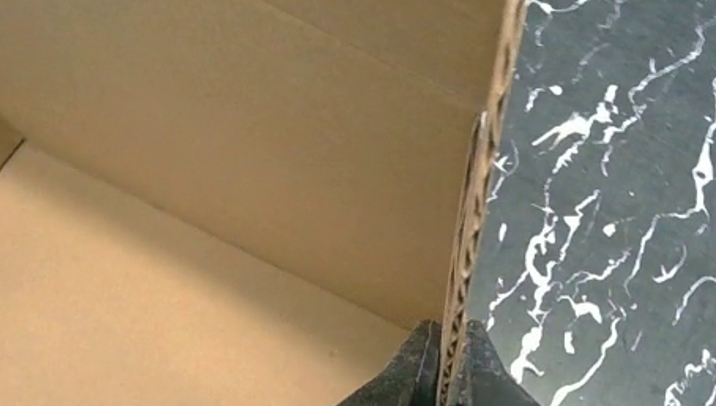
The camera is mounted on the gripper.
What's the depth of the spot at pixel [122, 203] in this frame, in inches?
around 14.9 inches
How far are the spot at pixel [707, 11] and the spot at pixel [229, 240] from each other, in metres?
around 0.319 metres
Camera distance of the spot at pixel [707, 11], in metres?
around 0.407 metres
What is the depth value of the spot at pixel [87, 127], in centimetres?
around 31.4 centimetres
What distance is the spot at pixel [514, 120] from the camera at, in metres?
around 0.391 metres
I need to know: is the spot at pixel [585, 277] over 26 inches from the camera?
no
